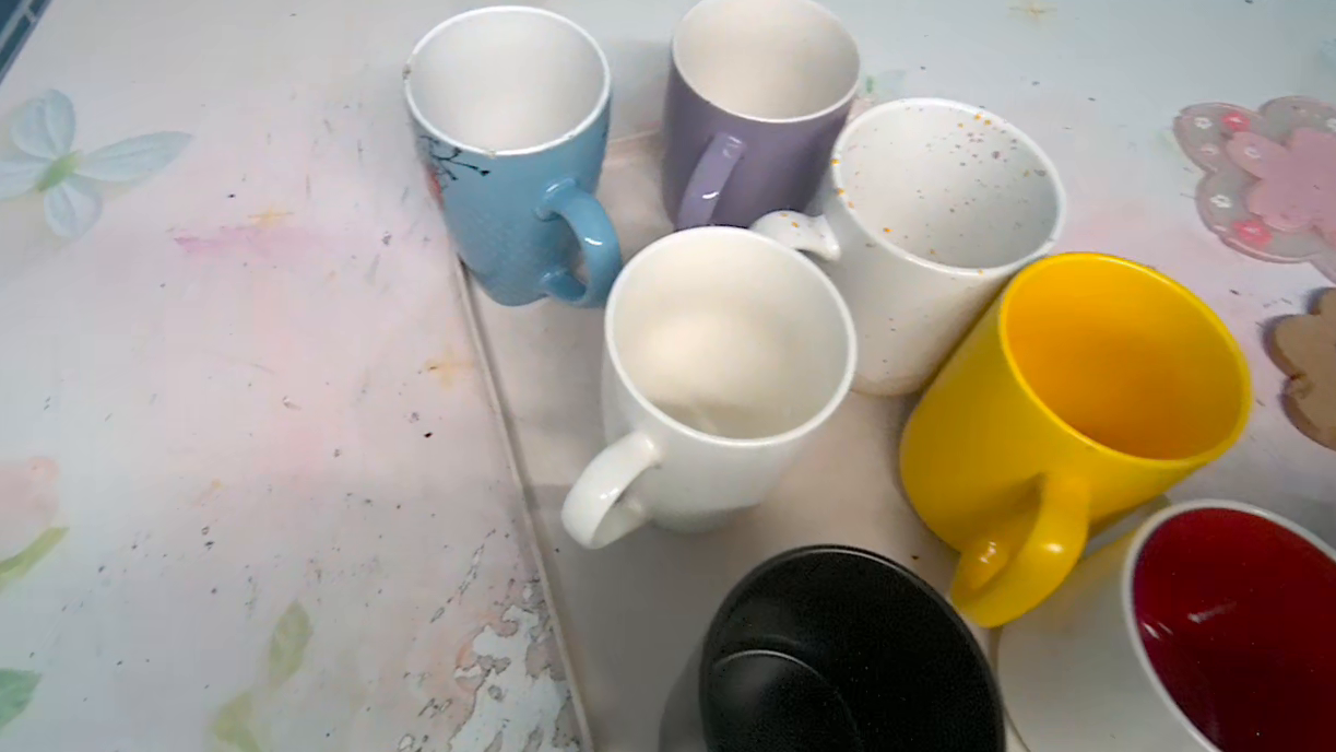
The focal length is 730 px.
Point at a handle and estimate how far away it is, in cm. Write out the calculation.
Pixel: (594, 500)
Edge pixels: (572, 538), (659, 451)
Apparent size = sqrt((659 - 572)^2 + (538 - 451)^2) = 123 px
True size: about 3.8 cm
Distance from the camera = focal length * true size / apparent size = 730 * 3.8 / 123 = 22.6 cm
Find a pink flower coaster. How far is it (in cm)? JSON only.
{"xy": [1301, 194], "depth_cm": 42.9}
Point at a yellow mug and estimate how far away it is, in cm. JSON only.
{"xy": [1090, 395], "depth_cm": 30.1}
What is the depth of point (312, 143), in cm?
42.1
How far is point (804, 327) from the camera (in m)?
0.267
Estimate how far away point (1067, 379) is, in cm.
30.8
